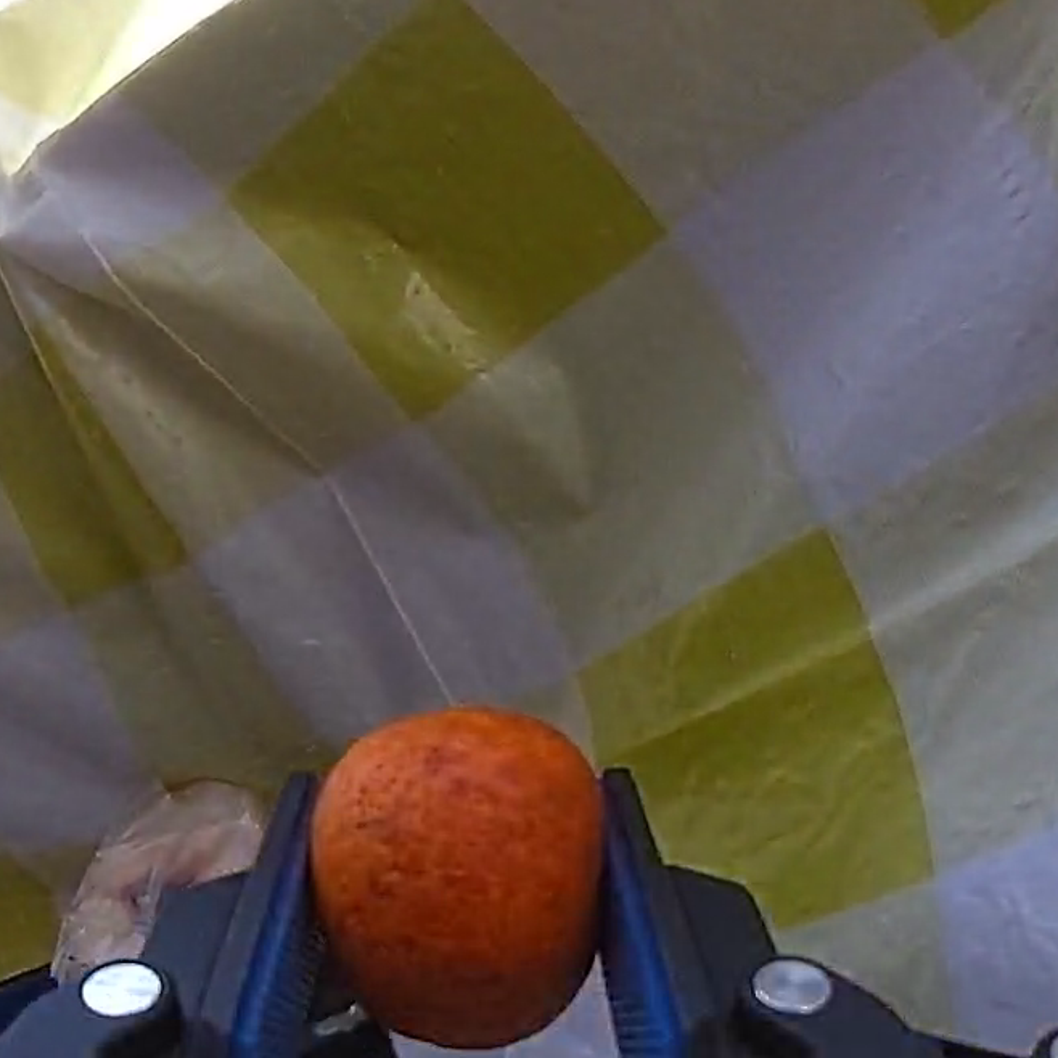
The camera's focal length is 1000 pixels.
Operator: Determine whether the small orange is wider than 6 cm. (yes/no)
Robot: No.
Operator: What is the direct line distance between the small orange at column 452, row 825 and the yellow-and-white checked plastic cloth at column 1015, row 267? (Unit: centimeters) Digits only.
Robot: 10.8
Operator: Need the farther of the small orange and the yellow-and-white checked plastic cloth from the camera.
Robot: yellow-and-white checked plastic cloth
